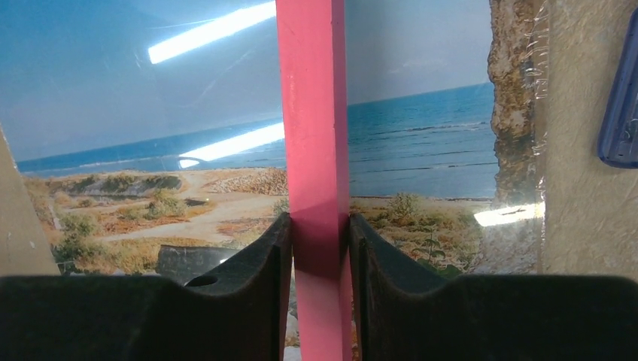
Input: I'd like the distance from the camera to the spot at pixel (533, 98). In millimeters, please. Leave out the unit.
Output: 138
Input: How far is the spot at pixel (602, 178) away from the spot at pixel (504, 253), in millimeters? Leave out the unit.
Output: 52
Input: Determine whether the spot at pixel (615, 273) is positioned at a distance of less than 61 millimetres from the camera. Reply YES or NO.
Output: NO.
Input: How far is the spot at pixel (265, 211) located from the spot at pixel (615, 273), in millimeters? Leave out the unit.
Output: 171
Input: The spot at pixel (399, 283) is how far from the camera, in millimeters? Leave out the unit.
Output: 71
